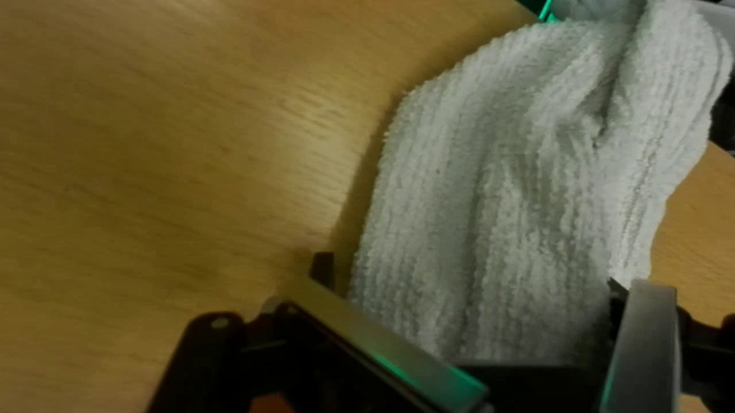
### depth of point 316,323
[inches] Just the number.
4.1

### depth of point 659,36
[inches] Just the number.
5.8

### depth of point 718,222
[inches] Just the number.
10.8

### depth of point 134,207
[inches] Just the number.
5.5

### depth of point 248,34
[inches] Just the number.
5.9

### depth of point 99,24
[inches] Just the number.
5.2

